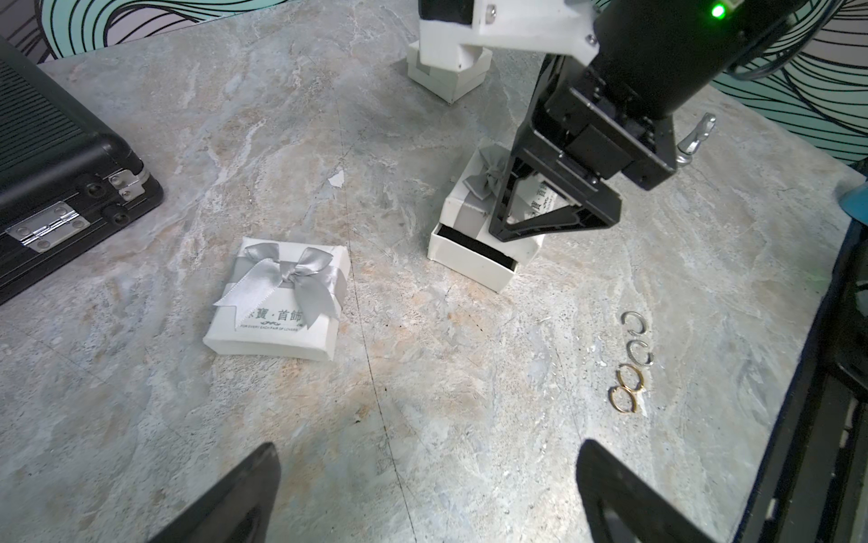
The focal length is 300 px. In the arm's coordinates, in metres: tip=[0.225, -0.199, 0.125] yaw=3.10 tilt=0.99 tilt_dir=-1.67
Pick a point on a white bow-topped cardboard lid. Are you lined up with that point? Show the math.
White bow-topped cardboard lid: at (464, 207)
Going straight down, the gripper lands at: (411, 456)
Offset right in the image ≈ 0.033 m
Offset up in the image ≈ 0.151 m
Image right, in the arm's axes = (cos(yaw), sin(yaw)) = (cos(3.10), sin(3.10)) = (-0.999, 0.042)
Image up, in the arm's axes = (-sin(yaw), cos(yaw)) = (-0.042, -0.999)
Move = offset right × image right + offset up × image up = 0.033 × (-0.999, 0.042) + 0.151 × (-0.042, -0.999) = (-0.039, -0.149) m
Goal = tip + move = (0.225, -0.199) + (-0.039, -0.149) = (0.186, -0.348) m
Distance to move = √((-0.039)² + (-0.149)²) = 0.154 m
Lined up (within 0.02 m)? 0.154 ≥ 0.02, so no
